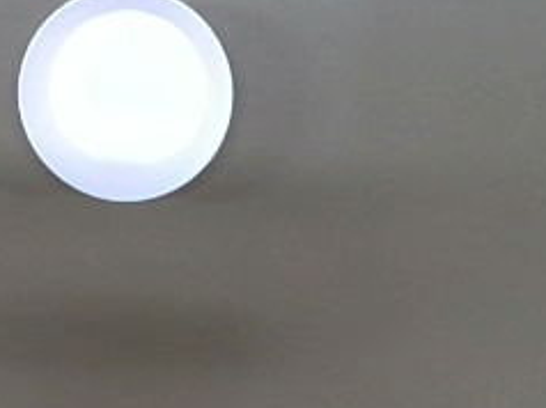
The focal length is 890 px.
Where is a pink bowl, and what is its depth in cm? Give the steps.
Pixel: (125, 92)
Opposite edges: (17, 95), (235, 95)
Span in the image = 235 − 17 = 218 px
Physical span ≈ 12.9 cm
Depth = focal length × physical span / span in the image = 890 × 12.9 / 218 = 52.7 cm
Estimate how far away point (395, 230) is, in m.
0.560
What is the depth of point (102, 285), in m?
0.572
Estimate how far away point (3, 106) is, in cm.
54.3
